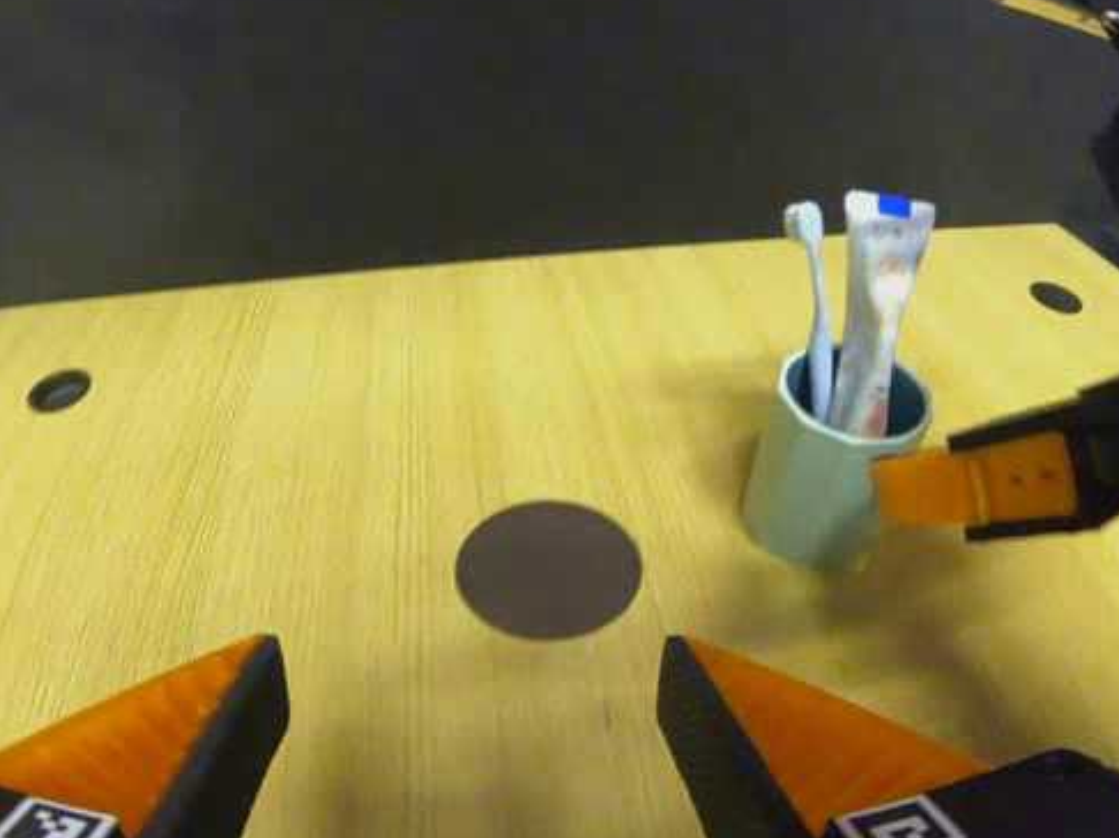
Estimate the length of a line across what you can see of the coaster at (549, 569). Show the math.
Actual size ≈ 9.1 cm
Edge pixels: (454, 570), (641, 570)
Size in the image = 641 - 454 = 187 px
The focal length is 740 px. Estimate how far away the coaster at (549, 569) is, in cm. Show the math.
Depth = focal length * actual size / size in the image = 740 * 9.1 / 187 = 36.0 cm
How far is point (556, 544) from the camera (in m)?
0.354
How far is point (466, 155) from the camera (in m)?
0.536
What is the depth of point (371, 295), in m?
0.562
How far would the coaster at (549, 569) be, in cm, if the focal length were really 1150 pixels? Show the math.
Depth = focal length * actual size / size in the image = 1150 * 9.1 / 187 = 56.0 cm
